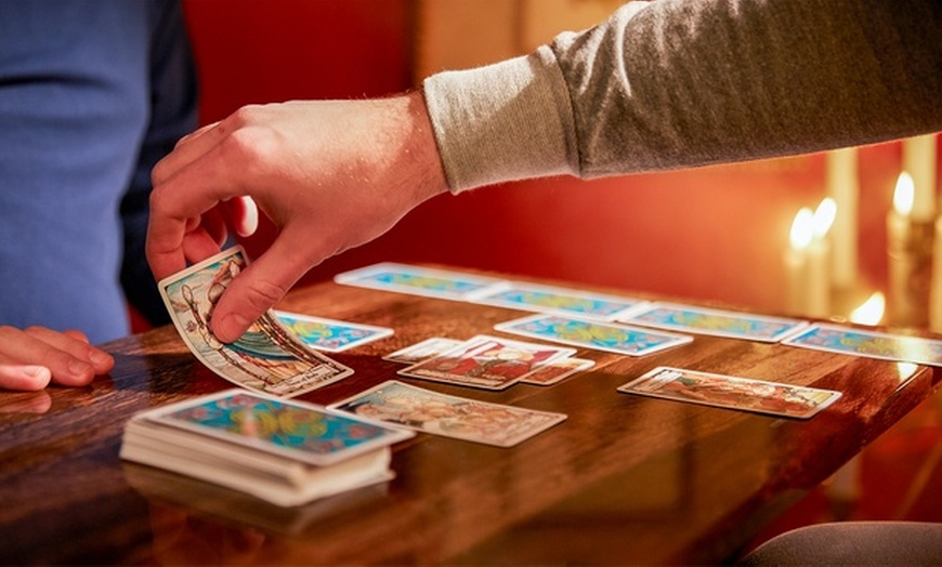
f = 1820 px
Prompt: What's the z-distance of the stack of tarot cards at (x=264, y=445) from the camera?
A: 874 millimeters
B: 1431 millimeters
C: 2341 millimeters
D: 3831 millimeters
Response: A

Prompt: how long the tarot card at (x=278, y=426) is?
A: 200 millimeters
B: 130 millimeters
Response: B

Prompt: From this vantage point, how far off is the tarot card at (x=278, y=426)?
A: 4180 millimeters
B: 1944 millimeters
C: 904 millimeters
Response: C

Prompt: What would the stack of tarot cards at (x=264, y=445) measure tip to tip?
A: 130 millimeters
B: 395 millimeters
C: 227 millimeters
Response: A

